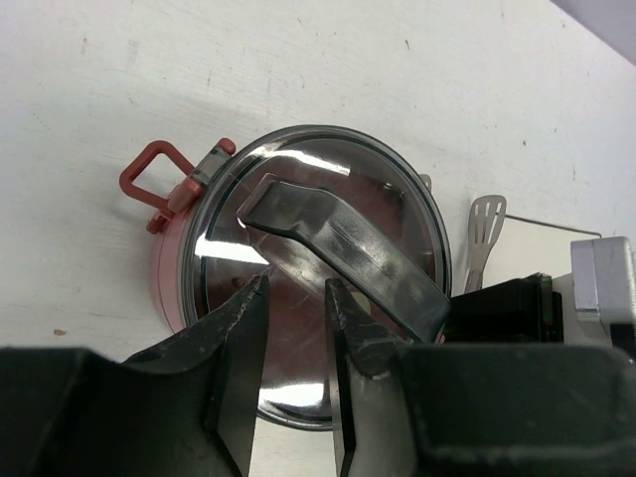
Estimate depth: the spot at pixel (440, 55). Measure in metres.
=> 0.430
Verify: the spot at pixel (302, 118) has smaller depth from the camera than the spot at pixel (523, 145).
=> yes
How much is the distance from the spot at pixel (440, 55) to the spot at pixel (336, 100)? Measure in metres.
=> 0.156
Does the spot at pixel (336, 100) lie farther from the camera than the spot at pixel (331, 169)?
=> yes
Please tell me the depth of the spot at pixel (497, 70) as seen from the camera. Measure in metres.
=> 0.473
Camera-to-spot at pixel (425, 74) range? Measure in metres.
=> 0.418
